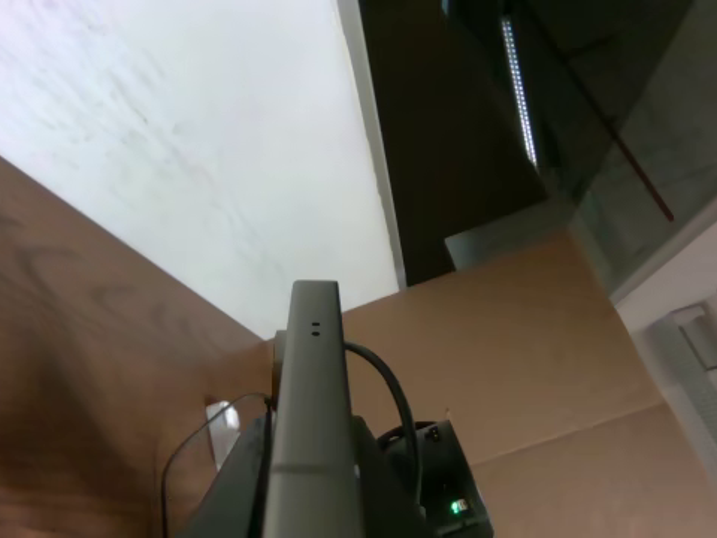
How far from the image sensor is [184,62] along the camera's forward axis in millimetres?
433

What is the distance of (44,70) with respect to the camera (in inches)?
15.42

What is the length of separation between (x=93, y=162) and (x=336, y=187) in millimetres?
321

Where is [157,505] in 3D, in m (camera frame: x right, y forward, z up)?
(-0.221, 0.515, -0.261)

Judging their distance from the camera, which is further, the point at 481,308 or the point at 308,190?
the point at 481,308

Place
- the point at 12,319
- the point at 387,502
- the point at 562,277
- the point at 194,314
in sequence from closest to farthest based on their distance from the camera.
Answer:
the point at 387,502 < the point at 12,319 < the point at 194,314 < the point at 562,277

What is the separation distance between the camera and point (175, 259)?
2.370 feet

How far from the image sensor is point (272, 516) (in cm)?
6.4

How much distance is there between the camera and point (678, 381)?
9.846 feet

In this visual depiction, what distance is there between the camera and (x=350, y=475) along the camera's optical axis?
0.071 metres

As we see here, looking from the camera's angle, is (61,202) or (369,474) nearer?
(369,474)

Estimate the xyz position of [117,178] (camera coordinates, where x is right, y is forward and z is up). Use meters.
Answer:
(-0.276, 0.534, 0.103)

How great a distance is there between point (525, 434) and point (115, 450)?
79.4 centimetres

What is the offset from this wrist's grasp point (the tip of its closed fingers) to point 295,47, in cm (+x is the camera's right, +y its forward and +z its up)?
(-5.3, 36.6, 24.7)

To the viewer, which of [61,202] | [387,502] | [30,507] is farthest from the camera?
[61,202]

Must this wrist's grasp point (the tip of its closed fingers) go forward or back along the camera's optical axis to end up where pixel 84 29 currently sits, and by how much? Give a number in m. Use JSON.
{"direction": "forward", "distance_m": 0.278}

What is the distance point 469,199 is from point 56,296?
820 mm

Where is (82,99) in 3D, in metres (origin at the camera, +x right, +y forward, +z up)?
(-0.255, 0.428, 0.157)

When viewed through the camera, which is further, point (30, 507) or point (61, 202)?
point (61, 202)

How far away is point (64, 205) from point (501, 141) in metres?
0.784

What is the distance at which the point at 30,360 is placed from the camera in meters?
0.398

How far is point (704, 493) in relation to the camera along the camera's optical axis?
90.9 centimetres

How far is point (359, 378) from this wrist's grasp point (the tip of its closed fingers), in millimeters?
1011

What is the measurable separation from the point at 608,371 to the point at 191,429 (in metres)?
0.804

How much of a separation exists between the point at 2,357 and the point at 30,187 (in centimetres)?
20.0

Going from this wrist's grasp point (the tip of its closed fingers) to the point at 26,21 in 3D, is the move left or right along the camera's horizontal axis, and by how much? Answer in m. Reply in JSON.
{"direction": "left", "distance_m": 0.248}

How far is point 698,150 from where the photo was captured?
1658mm
